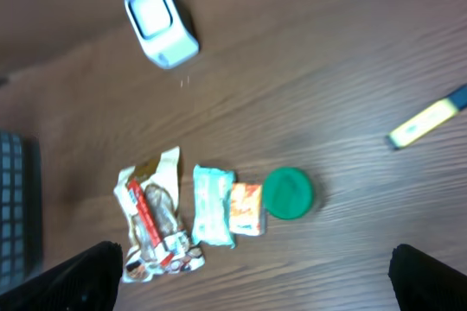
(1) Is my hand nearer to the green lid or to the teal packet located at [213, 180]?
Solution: That would be the green lid.
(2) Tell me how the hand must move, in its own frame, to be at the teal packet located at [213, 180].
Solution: Move the gripper 7.3 cm left, 15.1 cm down and 31.6 cm forward.
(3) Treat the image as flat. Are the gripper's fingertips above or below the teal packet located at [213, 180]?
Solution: In the image, the gripper's fingertips are below the teal packet located at [213, 180].
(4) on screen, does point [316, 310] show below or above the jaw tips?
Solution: In the image, point [316, 310] is below the jaw tips.
